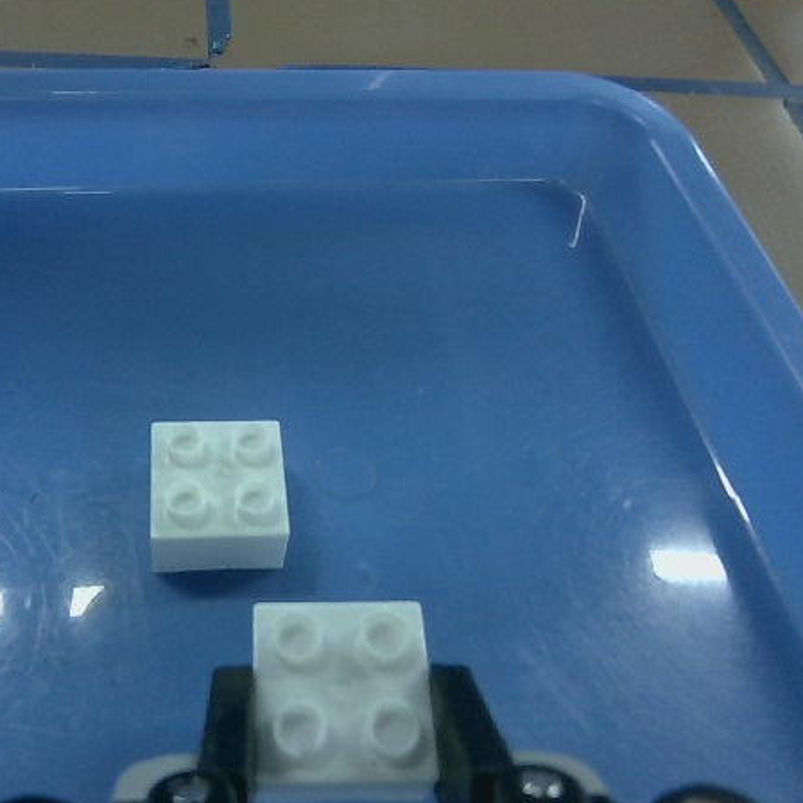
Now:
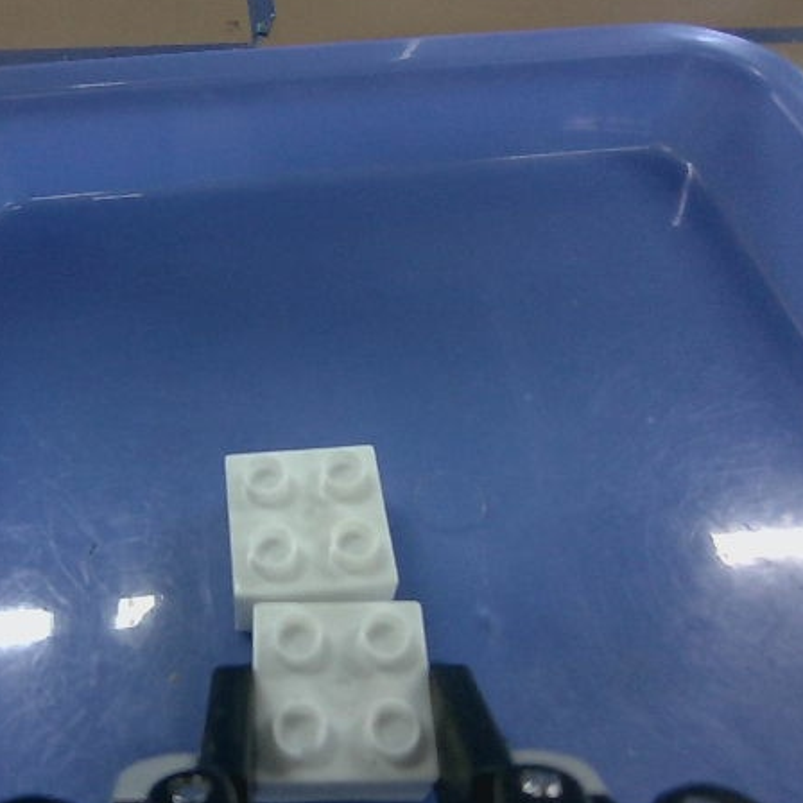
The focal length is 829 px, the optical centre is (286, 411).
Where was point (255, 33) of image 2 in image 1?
[211, 50]
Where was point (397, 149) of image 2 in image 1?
[328, 167]
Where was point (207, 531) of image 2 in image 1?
[134, 488]
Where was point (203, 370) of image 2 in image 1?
[141, 351]
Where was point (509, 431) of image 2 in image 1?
[402, 418]
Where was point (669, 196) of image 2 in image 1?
[565, 223]
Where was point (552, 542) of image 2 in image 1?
[428, 512]
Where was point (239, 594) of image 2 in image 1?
[155, 538]
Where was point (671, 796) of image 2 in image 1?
on the gripper
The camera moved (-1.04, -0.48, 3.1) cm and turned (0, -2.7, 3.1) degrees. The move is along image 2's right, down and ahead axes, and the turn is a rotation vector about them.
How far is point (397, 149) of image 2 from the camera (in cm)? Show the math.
Match in image 1: (328, 167)
Lens distortion: small
Without the rotation = (328, 167) rotated by (0, 2.7, -3.1) degrees = (354, 163)
Shift in x = 354 − 397 = -43 px
Pixels from centre = 354 − 286 = 68 px
Depth = (focal length × move right − pixels from centre × move ahead) / shift = (829 × (-1.04) − 68 × 3.1) / (-43) = (-862.16 − 210.8) / (-43) = -1072.96 / (-43) = 25.0 cm
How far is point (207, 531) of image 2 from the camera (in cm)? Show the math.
Match in image 1: (134, 488)
Lens distortion: small
Without the rotation = (134, 488) rotated by (0, 2.7, -3.1) degrees = (178, 494)
Shift in y = 494 − 531 = -37 px
Pixels from centre = 494 − 411 = 83 px
Depth = (focal length × move down − pixels from centre × move ahead) / shift = (829 × (-0.48) − 83 × 3.1) / (-37) = (-397.92 − 257.3) / (-37) = -655.22 / (-37) = 17.7 cm
